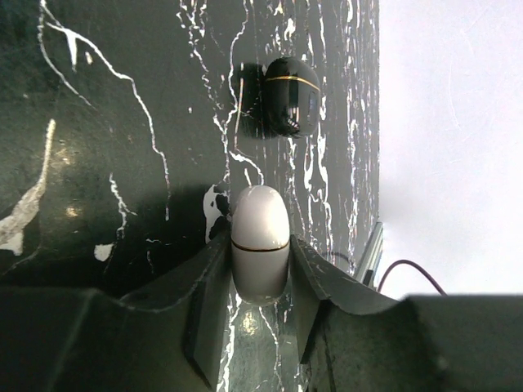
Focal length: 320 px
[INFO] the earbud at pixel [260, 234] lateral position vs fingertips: 1 mm right.
